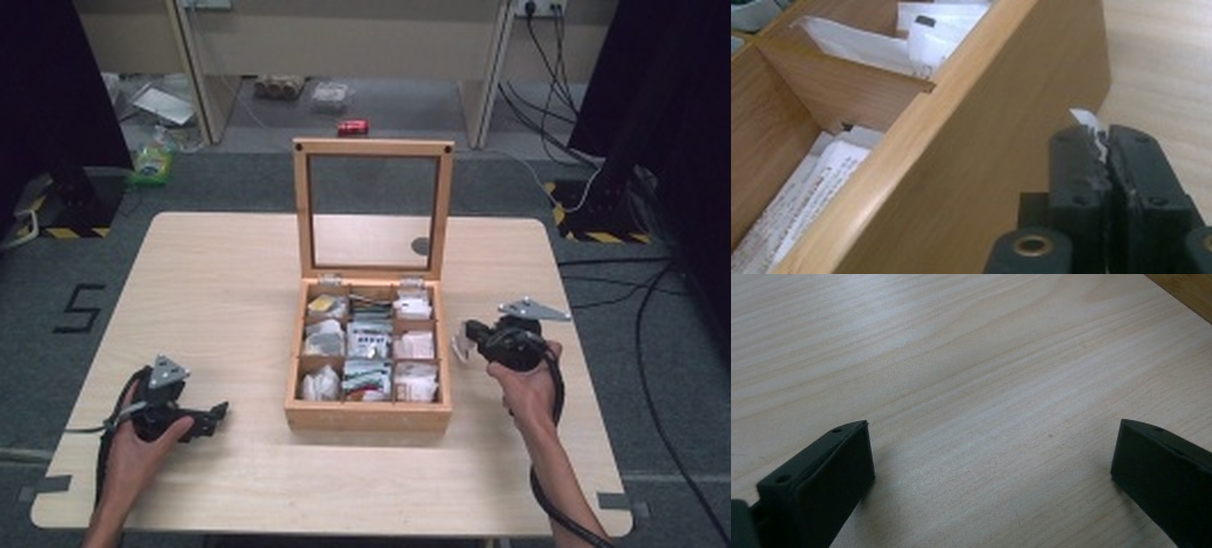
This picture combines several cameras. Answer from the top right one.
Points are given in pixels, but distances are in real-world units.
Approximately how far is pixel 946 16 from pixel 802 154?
72 mm

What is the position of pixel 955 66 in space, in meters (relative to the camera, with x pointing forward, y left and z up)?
(0.129, 0.004, 0.018)

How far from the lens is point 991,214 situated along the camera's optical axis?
0.490 feet

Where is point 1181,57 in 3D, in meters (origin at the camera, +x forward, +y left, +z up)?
(0.210, -0.095, 0.036)

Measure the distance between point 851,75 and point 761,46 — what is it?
0.035 metres

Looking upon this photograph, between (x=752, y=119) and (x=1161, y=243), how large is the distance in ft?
0.456

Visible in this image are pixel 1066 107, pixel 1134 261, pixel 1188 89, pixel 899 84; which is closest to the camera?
pixel 1134 261

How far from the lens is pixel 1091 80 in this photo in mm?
189

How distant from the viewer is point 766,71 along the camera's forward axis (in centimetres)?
16.7

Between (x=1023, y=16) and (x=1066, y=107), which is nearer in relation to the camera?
(x=1023, y=16)

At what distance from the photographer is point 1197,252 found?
0.209 feet

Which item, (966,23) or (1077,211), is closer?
(1077,211)

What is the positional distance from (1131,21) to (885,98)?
0.474ft

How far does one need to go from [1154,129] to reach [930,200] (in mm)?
109

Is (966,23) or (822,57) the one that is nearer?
(822,57)

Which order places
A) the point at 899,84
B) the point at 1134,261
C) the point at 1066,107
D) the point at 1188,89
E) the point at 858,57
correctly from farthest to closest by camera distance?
the point at 1188,89, the point at 1066,107, the point at 858,57, the point at 899,84, the point at 1134,261

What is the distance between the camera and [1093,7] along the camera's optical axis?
0.172m

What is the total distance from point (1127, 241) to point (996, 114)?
70mm

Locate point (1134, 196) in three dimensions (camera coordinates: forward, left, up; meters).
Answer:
(0.075, -0.026, -0.009)

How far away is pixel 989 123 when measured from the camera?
0.135 metres

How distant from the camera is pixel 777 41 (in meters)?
0.160

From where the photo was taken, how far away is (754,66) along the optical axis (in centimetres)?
16.4

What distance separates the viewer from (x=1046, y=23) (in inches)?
5.76
